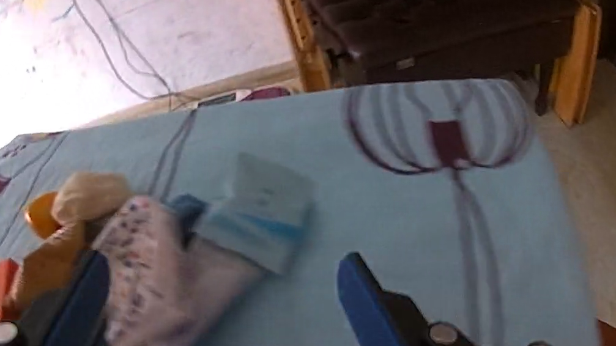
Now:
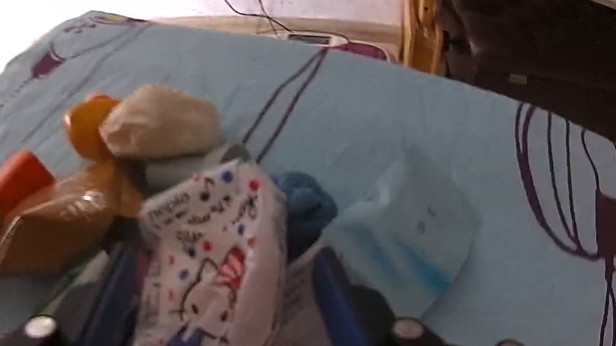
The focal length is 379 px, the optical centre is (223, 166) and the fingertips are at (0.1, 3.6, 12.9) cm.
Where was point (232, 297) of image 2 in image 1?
[149, 269]
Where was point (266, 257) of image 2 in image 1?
[162, 241]
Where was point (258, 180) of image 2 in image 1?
[149, 202]
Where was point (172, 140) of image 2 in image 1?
[99, 204]
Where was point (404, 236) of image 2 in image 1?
[250, 212]
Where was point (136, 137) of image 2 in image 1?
[75, 208]
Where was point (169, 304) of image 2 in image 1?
[123, 300]
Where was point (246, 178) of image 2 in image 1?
[141, 203]
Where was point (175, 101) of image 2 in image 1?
[94, 178]
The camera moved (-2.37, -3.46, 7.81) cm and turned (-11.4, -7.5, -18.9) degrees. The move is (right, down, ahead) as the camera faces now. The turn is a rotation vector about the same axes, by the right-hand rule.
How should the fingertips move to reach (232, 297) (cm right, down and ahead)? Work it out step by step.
Same point in image 1: (149, 269)
Lens distortion: small
Without the rotation = (149, 269) rotated by (11.4, 7.5, 18.9) degrees = (184, 171)
Parallax in y = 171 - 297 = -126 px
Pixels from centre = 171 - 166 = 5 px
Depth = (focal length · move down - pixels from centre · move ahead) / parallax = (379 · (-3.46) - 5 · 7.81) / (-126) = (-1311.34 - 39.05) / (-126) = -1350.39 / (-126) = 10.7 cm
Right of the camera ≈ 0.3 cm
Down from the camera ≈ 3.9 cm
From the fingertips = (right, down, depth) - fingertips = (0.3, 3.9, 10.7) - (0.1, 3.6, 12.9) = (0.2, 0.3, -2.2) cm
Between the fingers? yes
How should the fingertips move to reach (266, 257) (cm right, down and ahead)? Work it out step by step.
Same point in image 1: (162, 241)
Lens distortion: small
Without the rotation = (162, 241) rotated by (11.4, 7.5, 18.9) degrees = (204, 150)
Parallax in y = 150 - 257 = -107 px
Pixels from centre = 150 - 166 = -16 px
Depth = (focal length · move down - pixels from centre · move ahead) / parallax = (379 · (-3.46) - (-16) · 7.81) / (-107) = (-1311.34 - (-124.96)) / (-107) = -1186.38 / (-107) = 11.1 cm
Right of the camera = (x - centre x) · depth / focal length = (266 - 223) · 11.1 / 379 = 1.3 cm
Down from the camera = (y - centre y) · depth / focal length = (257 - 166) · 11.1 / 379 = 2.7 cm
From the fingertips = (right, down, depth) - fingertips = (1.3, 2.7, 11.1) - (0.1, 3.6, 12.9) = (1.2, -0.9, -1.8) cm
Between the fingers? maybe
